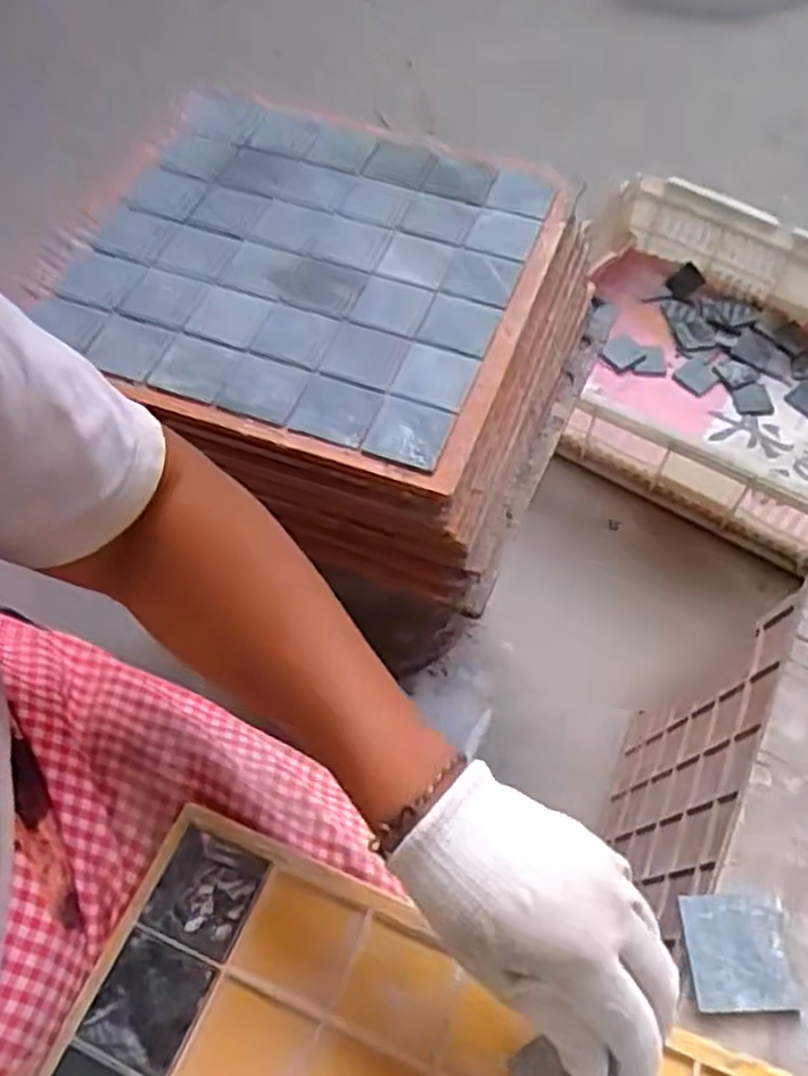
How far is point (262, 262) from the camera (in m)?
0.581
